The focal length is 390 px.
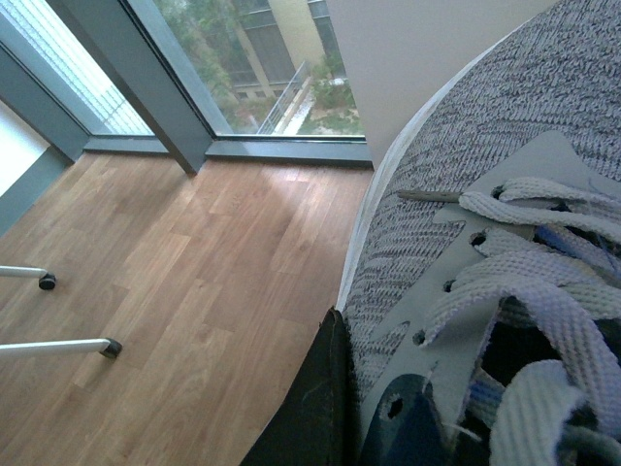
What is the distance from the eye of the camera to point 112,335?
107.0 cm

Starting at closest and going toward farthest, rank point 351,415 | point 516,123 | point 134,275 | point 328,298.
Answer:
point 351,415 → point 516,123 → point 328,298 → point 134,275

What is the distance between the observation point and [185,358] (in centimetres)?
93.9

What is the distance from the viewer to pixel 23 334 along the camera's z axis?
1.200 meters

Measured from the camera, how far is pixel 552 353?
6.8 cm

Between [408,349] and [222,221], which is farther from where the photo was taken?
[222,221]

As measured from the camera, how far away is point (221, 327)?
0.958m

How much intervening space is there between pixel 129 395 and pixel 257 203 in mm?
624

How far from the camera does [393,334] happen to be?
7.6 cm

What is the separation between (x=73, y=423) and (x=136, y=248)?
54.1cm

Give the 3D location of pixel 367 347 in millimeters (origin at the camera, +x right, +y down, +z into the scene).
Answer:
(12, 22, 79)

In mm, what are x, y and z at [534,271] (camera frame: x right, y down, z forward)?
(39, 6, 67)

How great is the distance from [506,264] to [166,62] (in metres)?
1.367

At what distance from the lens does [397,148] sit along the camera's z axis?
0.476 feet

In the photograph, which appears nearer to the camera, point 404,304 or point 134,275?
point 404,304

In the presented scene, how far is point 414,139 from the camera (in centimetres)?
12.0

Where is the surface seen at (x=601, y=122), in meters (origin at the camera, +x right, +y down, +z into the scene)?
(0.065, -0.026, 0.086)

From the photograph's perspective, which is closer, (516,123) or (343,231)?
(516,123)

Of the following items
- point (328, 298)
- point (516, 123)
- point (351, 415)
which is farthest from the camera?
point (328, 298)

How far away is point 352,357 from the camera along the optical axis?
81mm

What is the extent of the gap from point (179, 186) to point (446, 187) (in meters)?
1.433

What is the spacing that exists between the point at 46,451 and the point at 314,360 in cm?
116.0
